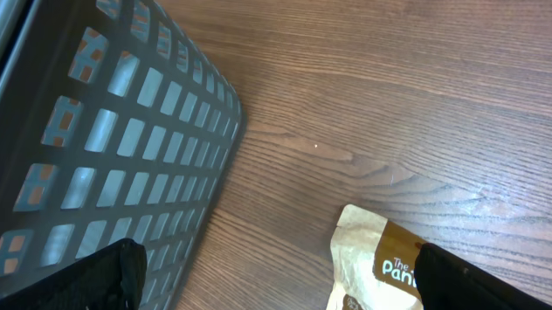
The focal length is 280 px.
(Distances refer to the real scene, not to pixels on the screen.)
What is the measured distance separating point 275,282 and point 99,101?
0.268 metres

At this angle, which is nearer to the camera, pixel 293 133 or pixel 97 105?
pixel 97 105

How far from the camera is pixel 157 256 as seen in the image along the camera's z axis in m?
0.269

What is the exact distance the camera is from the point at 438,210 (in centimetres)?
28.5

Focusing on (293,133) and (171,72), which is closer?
(171,72)

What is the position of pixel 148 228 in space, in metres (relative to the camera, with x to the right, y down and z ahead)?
(-0.109, 0.063, 0.242)

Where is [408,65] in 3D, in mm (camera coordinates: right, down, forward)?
(149, -100, 317)

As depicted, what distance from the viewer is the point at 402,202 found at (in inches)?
11.72

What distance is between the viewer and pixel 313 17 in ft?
1.201

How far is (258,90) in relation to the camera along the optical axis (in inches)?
14.85

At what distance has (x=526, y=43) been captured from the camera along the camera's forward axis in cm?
28.0

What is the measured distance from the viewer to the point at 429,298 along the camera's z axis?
0.087 m

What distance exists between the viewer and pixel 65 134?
14.6 cm

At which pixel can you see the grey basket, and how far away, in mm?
(102,129), 165 mm

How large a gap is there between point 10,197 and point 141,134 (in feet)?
0.259

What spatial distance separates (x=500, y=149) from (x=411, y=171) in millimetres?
84

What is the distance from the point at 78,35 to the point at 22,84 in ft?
0.110

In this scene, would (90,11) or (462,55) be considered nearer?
(90,11)
